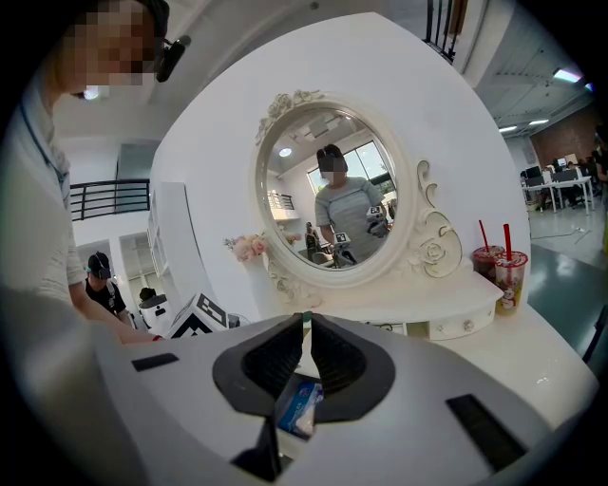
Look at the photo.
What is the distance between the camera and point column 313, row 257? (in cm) It's 51.5 centimeters away.
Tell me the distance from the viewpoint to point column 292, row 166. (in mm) It's about 501 millimeters away.
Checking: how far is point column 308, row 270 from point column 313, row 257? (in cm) Looks like 4.9 centimeters.
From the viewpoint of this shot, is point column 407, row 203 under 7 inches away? no
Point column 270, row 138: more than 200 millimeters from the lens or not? yes
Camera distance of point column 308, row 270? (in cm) The camera is 49.6 centimeters from point column 308, row 270.
